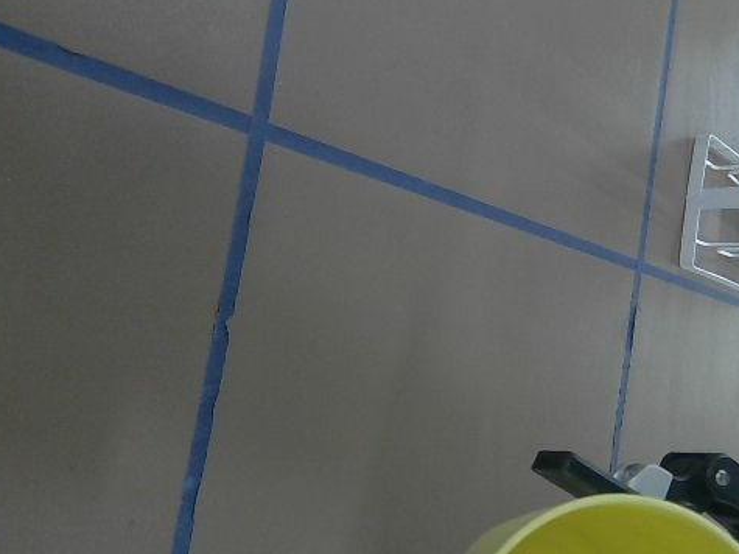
- farther of pixel (730, 274) and pixel (153, 357): Pixel (730, 274)
- Euclidean pixel (385, 252)–pixel (638, 47): 33.7 cm
- pixel (385, 252) depth: 44.2 cm
- 3D distance between pixel (545, 291) and pixel (153, 357): 30.7 cm
- distance from pixel (77, 120) to pixel (17, 235): 5.7 cm
- camera range to pixel (77, 120): 32.6 cm
- pixel (638, 47) z-depth: 61.5 cm
